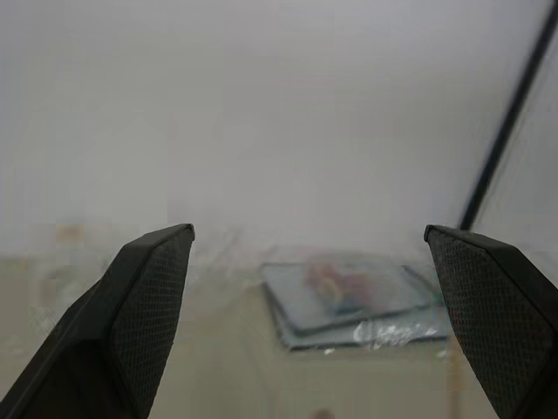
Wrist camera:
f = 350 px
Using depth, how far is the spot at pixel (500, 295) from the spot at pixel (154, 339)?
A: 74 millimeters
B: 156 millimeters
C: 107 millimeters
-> A
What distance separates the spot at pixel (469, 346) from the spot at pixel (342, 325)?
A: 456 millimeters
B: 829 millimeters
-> A
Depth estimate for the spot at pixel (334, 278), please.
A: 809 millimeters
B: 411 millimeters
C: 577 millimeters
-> C
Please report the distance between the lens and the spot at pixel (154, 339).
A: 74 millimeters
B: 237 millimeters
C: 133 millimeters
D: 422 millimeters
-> A
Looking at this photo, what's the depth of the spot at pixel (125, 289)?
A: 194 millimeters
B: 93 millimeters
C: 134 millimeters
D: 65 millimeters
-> D
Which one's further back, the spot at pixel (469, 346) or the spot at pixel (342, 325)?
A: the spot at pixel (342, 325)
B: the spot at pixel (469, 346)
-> A
